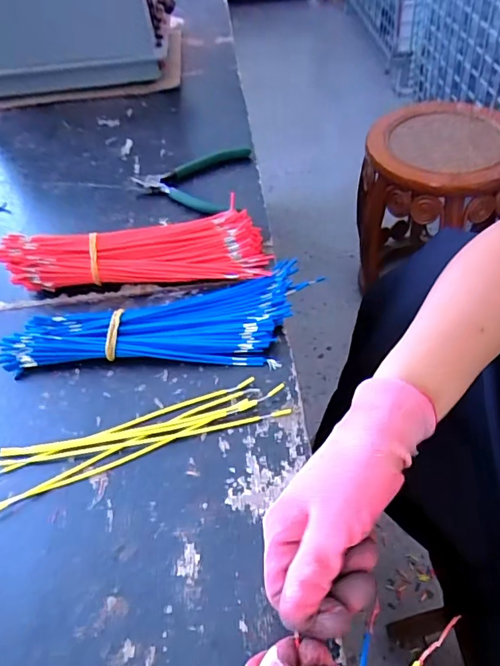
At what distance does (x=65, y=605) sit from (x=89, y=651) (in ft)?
0.114

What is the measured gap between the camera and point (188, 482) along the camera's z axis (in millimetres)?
364

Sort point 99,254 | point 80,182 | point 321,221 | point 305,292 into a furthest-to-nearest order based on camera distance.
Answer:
point 321,221, point 305,292, point 80,182, point 99,254

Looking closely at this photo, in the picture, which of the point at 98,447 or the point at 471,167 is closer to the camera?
the point at 98,447

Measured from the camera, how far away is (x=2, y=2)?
2.473 ft

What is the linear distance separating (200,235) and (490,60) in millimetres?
927

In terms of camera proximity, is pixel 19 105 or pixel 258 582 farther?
pixel 19 105

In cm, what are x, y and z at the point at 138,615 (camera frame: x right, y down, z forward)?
(-7.1, 18.2, 30.8)

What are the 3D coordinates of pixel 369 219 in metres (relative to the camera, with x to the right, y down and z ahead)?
(0.252, -0.232, 1.026)

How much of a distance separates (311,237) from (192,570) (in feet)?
3.847

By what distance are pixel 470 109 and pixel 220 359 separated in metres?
0.938

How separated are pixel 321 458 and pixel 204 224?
1.052ft

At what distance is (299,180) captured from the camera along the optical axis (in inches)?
63.26

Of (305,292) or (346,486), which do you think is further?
(305,292)

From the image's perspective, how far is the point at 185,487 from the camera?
0.362 m

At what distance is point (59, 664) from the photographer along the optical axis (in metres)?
0.298

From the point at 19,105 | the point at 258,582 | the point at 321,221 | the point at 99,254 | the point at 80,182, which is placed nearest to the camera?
the point at 258,582

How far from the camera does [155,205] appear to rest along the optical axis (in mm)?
602

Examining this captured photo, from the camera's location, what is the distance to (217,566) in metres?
0.320

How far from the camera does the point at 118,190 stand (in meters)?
0.635

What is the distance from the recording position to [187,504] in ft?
1.157

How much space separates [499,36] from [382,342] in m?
0.845

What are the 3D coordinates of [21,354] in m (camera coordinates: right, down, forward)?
(-0.195, 0.021, 0.450)
